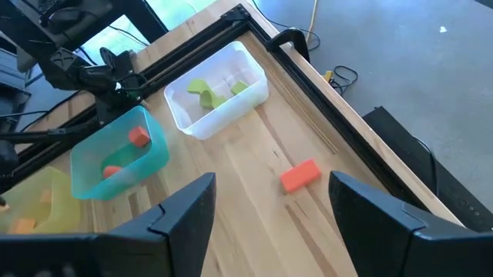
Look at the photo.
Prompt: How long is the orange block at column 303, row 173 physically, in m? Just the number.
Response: 0.061

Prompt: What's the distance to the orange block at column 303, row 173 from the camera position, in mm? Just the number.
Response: 397

